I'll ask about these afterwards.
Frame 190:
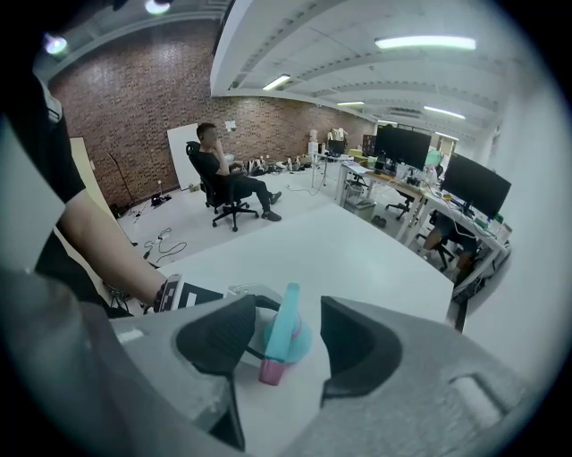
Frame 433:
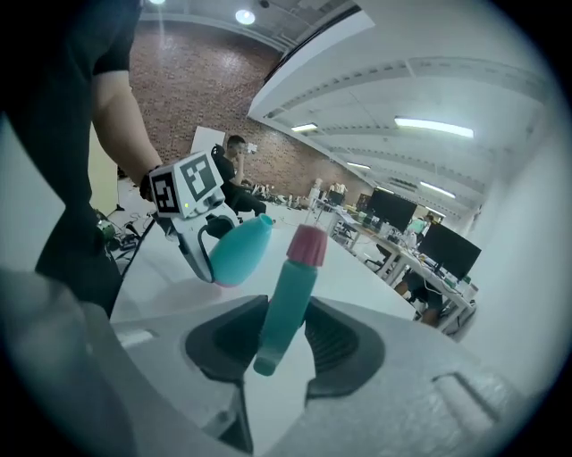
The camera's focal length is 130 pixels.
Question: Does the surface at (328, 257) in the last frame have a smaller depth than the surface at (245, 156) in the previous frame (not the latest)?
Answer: yes

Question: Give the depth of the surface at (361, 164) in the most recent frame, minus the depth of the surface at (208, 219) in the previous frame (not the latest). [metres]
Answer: 3.07 m

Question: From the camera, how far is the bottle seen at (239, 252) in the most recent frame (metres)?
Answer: around 0.18 m

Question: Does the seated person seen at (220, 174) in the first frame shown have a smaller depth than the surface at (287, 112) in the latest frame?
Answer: yes

